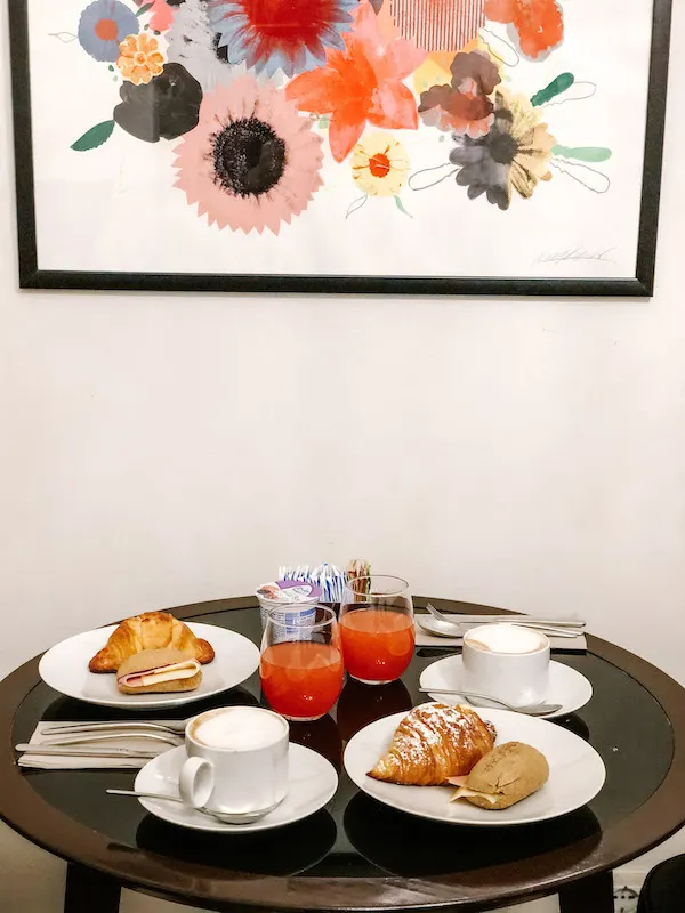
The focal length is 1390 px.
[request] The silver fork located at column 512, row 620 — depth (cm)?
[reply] It's 147.2 cm away.
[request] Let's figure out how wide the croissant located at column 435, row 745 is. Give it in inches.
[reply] I'd say 2.5 in.
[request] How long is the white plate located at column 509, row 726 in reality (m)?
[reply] Roughly 0.210 m.
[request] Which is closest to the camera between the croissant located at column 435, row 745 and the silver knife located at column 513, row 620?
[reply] Going with the croissant.
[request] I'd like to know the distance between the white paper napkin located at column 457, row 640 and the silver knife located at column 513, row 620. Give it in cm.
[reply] That's roughly 7.4 cm.
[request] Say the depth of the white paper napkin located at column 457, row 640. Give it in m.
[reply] Looks like 1.436 m.
